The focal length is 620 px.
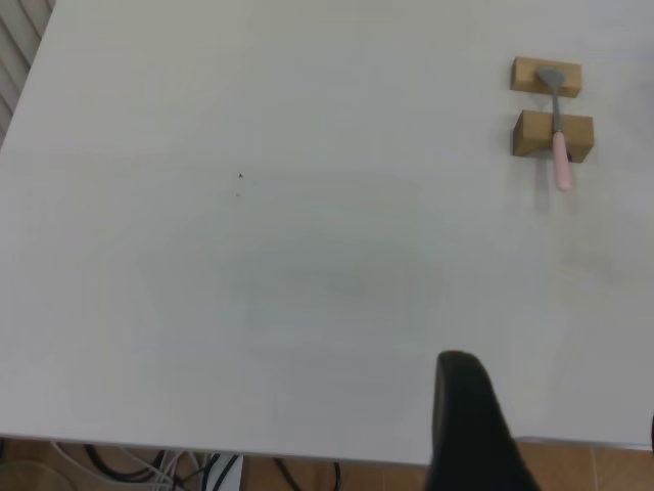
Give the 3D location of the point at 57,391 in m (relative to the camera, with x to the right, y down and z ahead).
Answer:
(-0.207, 0.104, 0.474)

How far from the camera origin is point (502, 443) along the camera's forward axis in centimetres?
9.2

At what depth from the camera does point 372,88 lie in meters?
0.609

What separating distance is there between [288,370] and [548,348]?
0.204m

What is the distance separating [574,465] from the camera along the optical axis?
3.868 ft

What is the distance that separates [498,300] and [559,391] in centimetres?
8.3

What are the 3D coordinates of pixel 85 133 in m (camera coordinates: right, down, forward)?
(-0.228, -0.110, 0.580)

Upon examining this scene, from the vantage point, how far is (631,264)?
52.9cm

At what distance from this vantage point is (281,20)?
64.5cm

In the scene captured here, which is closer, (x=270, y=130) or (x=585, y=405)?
(x=585, y=405)

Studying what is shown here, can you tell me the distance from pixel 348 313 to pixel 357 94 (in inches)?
8.88

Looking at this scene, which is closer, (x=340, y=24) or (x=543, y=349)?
(x=543, y=349)

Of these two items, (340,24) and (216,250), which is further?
(340,24)

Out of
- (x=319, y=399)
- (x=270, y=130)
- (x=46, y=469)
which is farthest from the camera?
(x=46, y=469)

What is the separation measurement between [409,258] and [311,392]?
14.0 centimetres

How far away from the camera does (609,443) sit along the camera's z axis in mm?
462

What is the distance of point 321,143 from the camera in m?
0.579

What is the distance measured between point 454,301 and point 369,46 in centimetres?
28.2

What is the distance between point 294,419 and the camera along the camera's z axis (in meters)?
0.467

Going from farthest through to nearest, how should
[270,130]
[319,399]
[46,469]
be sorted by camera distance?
[46,469], [270,130], [319,399]

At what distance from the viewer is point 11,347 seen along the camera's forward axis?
0.489 meters

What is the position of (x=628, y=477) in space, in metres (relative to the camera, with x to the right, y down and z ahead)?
(0.545, 0.415, 1.168)

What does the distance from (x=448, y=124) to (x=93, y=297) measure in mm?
350
